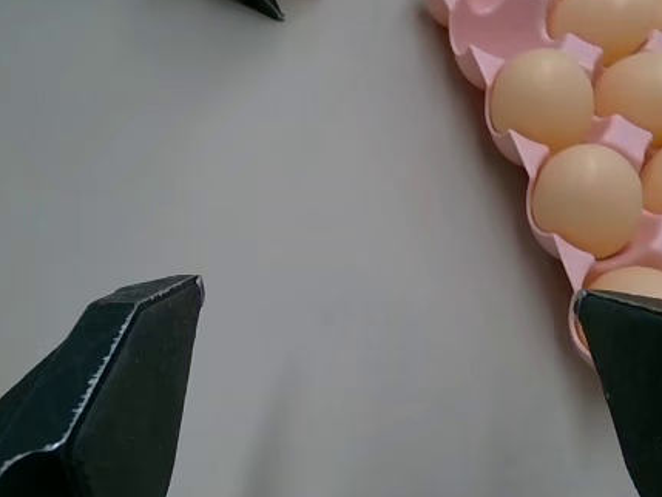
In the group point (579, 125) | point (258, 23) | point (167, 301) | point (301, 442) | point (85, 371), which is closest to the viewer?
point (85, 371)

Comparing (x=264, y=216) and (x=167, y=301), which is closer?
(x=167, y=301)

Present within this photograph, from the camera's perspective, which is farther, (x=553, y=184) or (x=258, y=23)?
(x=258, y=23)

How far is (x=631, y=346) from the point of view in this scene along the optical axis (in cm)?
8.5

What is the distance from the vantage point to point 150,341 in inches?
3.06

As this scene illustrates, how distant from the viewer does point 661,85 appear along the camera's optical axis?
0.238 m

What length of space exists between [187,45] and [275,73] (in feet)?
0.133

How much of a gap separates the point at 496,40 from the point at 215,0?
5.21 inches

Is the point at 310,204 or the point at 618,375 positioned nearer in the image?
the point at 618,375

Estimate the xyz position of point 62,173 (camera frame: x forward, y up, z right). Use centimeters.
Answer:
(23.2, 2.8, -10.1)

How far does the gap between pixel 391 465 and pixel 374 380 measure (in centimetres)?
2.9

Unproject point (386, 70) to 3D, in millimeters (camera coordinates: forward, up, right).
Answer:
(285, 83, 26)

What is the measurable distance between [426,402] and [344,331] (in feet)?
0.124

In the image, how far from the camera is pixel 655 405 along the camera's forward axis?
0.261 ft

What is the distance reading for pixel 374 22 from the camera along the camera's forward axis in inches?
11.81

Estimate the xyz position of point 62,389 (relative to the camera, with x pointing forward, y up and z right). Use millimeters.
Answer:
(62, -14, -27)

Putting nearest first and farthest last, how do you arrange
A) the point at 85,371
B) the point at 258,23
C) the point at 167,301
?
the point at 85,371 < the point at 167,301 < the point at 258,23

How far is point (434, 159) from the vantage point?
264 millimetres

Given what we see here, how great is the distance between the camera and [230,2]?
0.290 m

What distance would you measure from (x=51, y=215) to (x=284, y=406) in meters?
0.110

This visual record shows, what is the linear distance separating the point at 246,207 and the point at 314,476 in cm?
10.3

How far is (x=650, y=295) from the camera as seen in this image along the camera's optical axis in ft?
0.648

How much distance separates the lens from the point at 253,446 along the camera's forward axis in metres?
0.193
